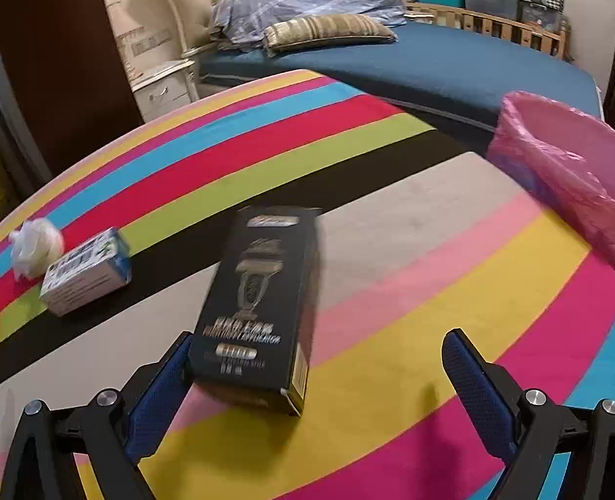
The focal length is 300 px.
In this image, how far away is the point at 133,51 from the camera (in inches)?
50.86

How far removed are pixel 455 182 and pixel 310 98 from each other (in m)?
0.209

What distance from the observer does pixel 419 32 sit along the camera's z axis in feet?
4.344

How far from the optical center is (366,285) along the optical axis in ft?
0.496

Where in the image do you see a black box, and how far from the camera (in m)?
(257, 301), 0.109 m

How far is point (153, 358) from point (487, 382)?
151 mm

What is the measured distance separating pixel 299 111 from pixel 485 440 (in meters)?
0.321

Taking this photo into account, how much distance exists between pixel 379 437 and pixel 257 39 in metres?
1.589

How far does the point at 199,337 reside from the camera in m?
0.102

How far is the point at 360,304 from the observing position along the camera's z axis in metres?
0.144

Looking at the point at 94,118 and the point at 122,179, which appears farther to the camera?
the point at 94,118

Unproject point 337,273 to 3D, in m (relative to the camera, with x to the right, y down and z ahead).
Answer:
(0.016, 0.012, 0.158)

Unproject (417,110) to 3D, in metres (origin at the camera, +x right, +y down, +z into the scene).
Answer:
(0.303, -0.392, 0.740)

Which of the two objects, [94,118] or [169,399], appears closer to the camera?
[169,399]

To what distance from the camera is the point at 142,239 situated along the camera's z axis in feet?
0.663

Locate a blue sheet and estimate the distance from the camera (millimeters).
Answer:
[443, 61], 839 millimeters

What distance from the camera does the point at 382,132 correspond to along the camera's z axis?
0.251 m

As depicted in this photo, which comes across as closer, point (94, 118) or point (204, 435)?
point (204, 435)

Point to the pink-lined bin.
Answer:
(590, 178)

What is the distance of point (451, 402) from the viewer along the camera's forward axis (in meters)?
0.105
